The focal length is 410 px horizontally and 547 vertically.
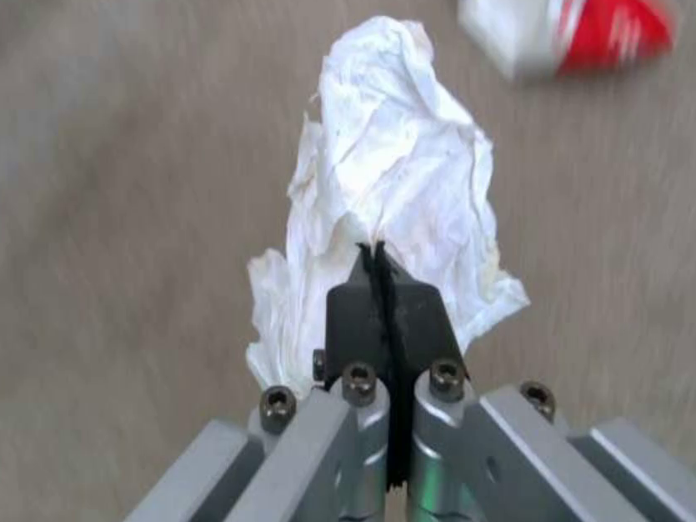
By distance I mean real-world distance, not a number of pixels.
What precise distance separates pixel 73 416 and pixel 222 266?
0.13 meters

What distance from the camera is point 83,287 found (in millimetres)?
307

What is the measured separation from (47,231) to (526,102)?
386 millimetres

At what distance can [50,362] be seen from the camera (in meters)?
0.29

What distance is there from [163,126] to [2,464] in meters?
0.22

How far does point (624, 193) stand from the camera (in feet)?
0.88

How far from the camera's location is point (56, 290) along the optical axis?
1.019 ft

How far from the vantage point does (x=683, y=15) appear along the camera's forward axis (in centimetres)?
30.3

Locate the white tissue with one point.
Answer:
[398,176]

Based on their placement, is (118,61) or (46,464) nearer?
(46,464)

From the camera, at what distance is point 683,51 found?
294 millimetres

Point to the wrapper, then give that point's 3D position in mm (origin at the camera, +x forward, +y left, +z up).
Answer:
(573, 21), at (277, -151, 121)

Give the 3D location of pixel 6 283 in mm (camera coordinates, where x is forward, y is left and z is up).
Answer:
(319, 275, -14)

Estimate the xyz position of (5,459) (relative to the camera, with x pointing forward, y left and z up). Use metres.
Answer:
(0.275, 0.240, -0.104)

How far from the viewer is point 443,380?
9.1cm

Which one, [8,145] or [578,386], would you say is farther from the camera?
[8,145]

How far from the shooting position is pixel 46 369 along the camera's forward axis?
291 mm

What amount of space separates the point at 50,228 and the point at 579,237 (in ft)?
1.32

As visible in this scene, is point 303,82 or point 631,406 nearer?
point 631,406
